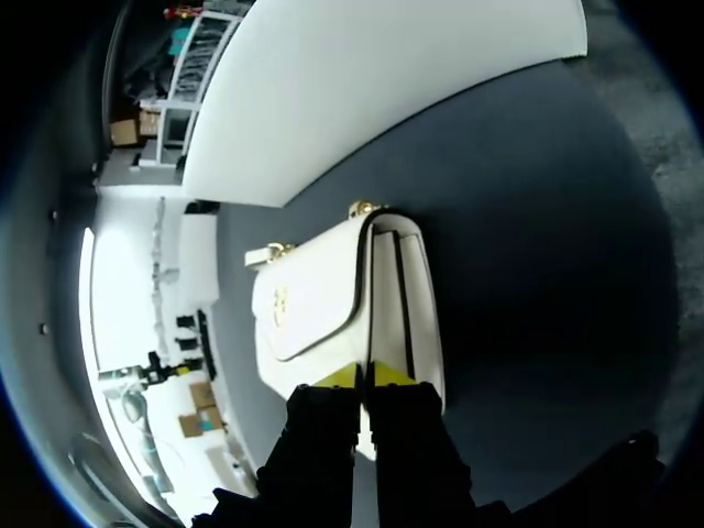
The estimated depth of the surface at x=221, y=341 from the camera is 73 cm.
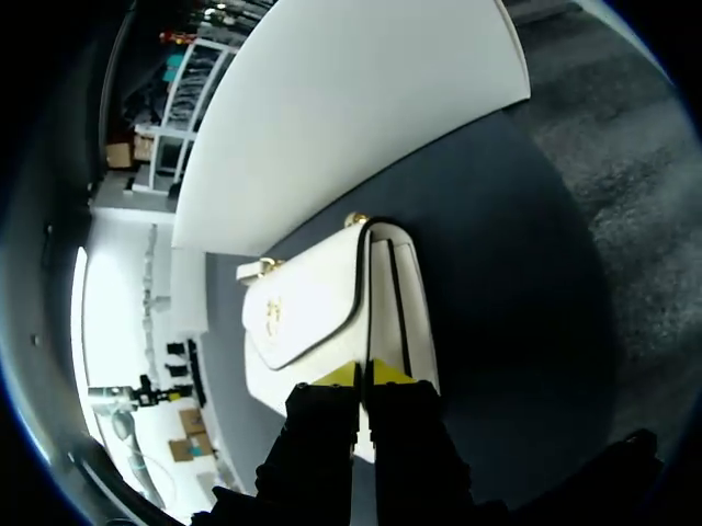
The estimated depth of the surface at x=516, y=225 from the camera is 11 cm.
